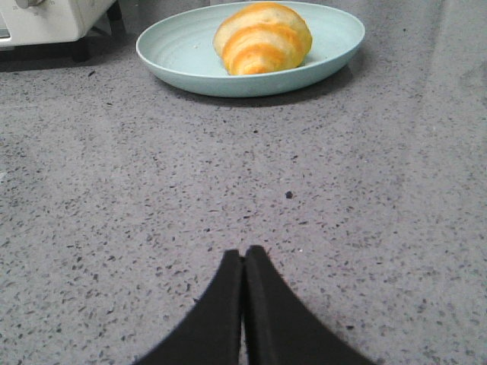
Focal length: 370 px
- Which is it in the photo: is the pale green plate located at <183, 61> to the left or to the right of the bread?
= left
- Does a 10 centimeters forward stroke of the gripper carry the fingertips past the bread? True or false?
= false
